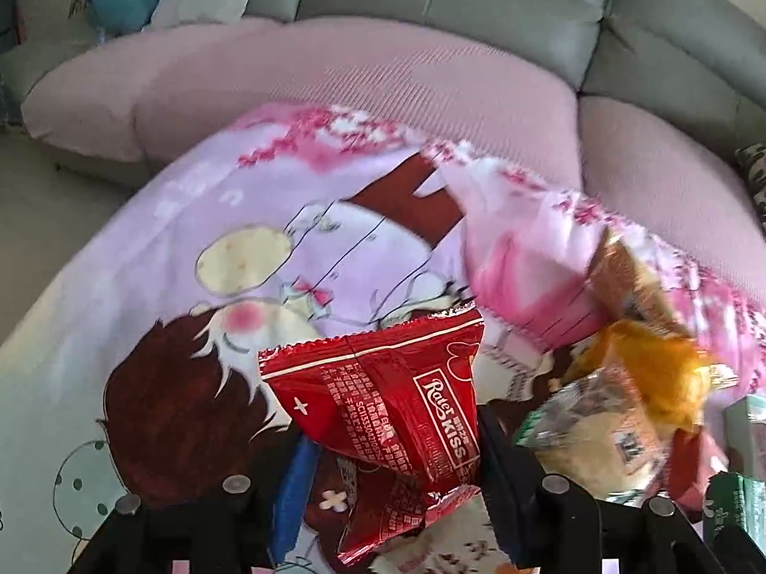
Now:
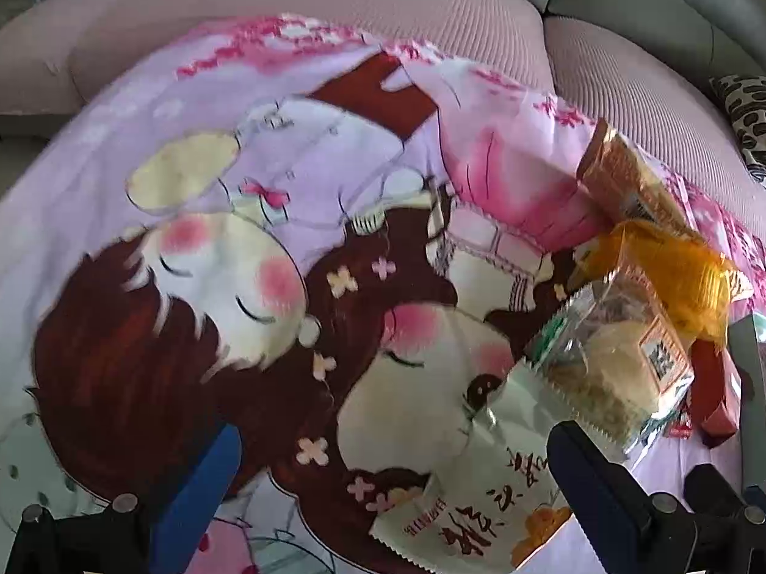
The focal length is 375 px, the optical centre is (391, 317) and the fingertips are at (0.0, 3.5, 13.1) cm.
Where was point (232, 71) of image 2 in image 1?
[287, 164]
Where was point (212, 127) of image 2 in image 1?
[269, 224]
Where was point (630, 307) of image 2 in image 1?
[607, 402]
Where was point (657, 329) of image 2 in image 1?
[629, 421]
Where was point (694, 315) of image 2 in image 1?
[672, 406]
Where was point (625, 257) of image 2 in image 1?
[610, 357]
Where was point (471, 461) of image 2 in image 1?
[456, 519]
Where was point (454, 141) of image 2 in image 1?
[476, 246]
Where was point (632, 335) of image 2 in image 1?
[606, 426]
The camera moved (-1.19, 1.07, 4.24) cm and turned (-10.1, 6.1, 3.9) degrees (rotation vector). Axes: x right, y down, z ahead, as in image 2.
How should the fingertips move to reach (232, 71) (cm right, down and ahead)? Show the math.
Match in image 1: (287, 164)
Lens distortion: too large to triangulate
Depth by eye ≈ 22.1 cm
Right of the camera ≈ -12.1 cm
Down from the camera ≈ -18.8 cm
From the fingertips = (right, down, depth) - fingertips = (-12.1, -18.8, 22.1) - (0.0, 3.5, 13.1) = (-12.1, -22.3, 9.0) cm
Between the fingers? no
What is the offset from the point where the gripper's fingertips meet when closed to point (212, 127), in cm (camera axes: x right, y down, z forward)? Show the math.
Match in image 1: (269, 224)
Lens distortion: too large to triangulate
Depth by eye ≈ 18.9 cm
Right of the camera ≈ -11.0 cm
Down from the camera ≈ -11.7 cm
From the fingertips = (right, down, depth) - fingertips = (-11.0, -11.7, 18.9) - (0.0, 3.5, 13.1) = (-11.0, -15.2, 5.8) cm
Between the fingers? no
